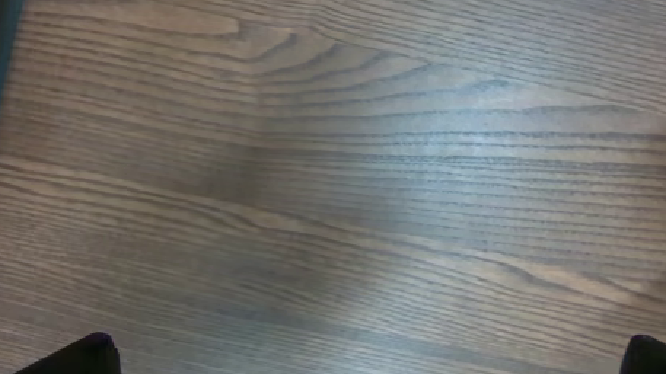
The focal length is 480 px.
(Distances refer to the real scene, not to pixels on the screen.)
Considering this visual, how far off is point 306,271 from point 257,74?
0.140 m

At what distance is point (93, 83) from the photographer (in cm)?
33.4

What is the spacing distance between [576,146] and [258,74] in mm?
225

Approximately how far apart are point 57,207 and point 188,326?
12.4 cm

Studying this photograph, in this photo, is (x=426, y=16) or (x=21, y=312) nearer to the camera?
(x=426, y=16)

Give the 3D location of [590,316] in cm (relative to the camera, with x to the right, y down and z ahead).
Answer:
(18.6, 9.4, 32.7)

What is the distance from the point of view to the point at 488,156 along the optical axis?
1.061ft

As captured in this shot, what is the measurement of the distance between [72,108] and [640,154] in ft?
1.300

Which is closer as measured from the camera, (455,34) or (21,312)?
(455,34)

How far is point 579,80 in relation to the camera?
1.040 feet

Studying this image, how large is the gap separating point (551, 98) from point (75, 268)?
0.355 meters

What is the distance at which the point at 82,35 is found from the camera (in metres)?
0.332

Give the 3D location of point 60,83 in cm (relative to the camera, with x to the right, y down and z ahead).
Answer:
(-18.6, -7.1, 33.5)

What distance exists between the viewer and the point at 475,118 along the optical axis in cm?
32.2

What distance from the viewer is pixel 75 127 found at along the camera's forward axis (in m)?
0.336

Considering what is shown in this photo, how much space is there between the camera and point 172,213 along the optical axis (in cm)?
33.7

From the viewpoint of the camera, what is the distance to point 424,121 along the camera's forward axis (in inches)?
12.76

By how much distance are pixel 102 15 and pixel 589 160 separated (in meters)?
0.349

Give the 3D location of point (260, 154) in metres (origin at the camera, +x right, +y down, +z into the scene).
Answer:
(-0.050, -0.022, 0.331)

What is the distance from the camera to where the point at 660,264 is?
322 millimetres
